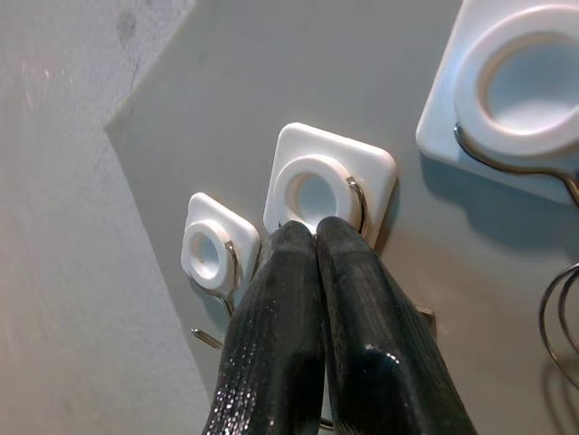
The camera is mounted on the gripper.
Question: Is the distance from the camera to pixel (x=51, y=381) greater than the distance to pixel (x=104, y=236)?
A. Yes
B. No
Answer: A

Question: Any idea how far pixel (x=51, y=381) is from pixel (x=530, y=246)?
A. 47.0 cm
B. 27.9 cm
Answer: A

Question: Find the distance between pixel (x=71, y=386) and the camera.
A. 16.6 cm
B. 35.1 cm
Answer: B

